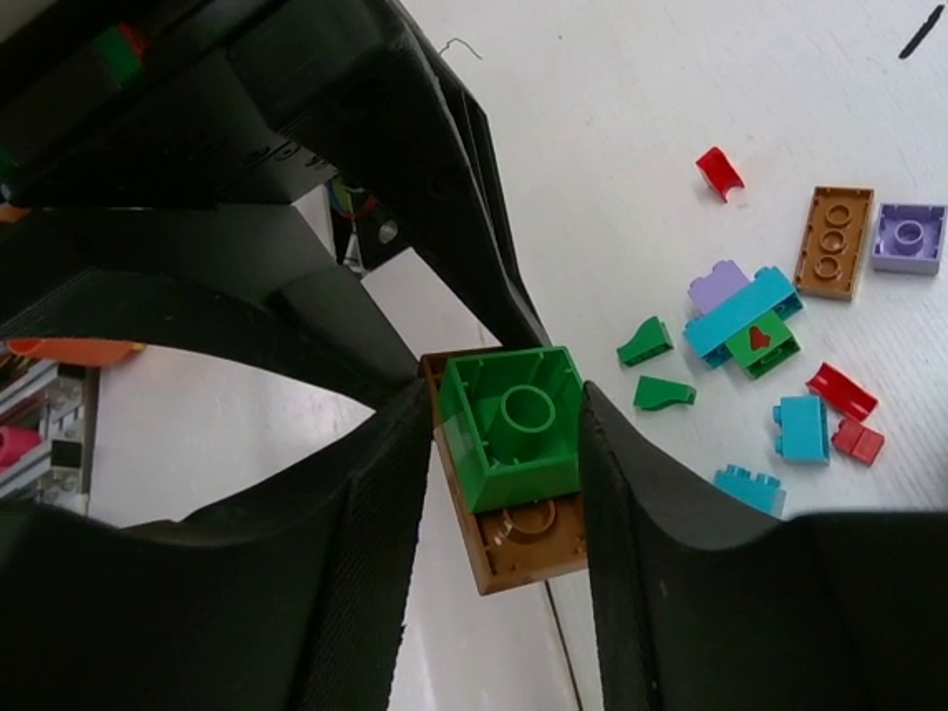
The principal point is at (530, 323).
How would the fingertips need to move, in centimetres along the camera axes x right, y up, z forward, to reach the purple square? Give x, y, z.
(21.2, 6.4, 20.3)
